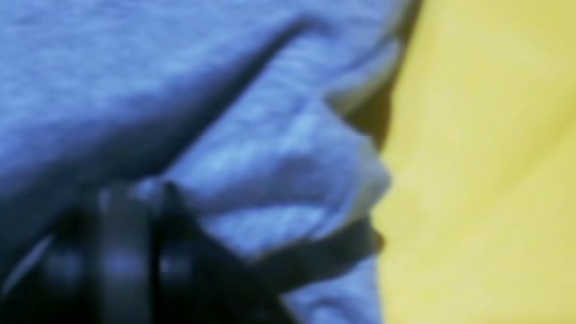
[request] What's the distance from my viewpoint to the point at 422,22?
Options: 19 cm | 10 cm
[reply] 19 cm
[request] Depth estimate for the point at 326,314, please.
Options: 32 cm | 14 cm
[reply] 14 cm
[request] camera to the point at 556,159 distance pls
Options: 10 cm | 28 cm | 17 cm
[reply] 17 cm
[request] What depth would a depth sensor at the camera report for the point at 546,251?
Options: 30 cm | 16 cm | 58 cm
[reply] 16 cm
[request] Where along the depth axis is the point at 574,268, counting from the camera?
Options: 32 cm | 16 cm
[reply] 16 cm
[request] Where along the depth axis is the point at 478,214, counting from the camera?
Options: 16 cm | 29 cm
[reply] 16 cm
[request] How far does the point at 316,287 lie from the point of view of this shot?
Options: 10 cm | 15 cm | 7 cm
[reply] 15 cm
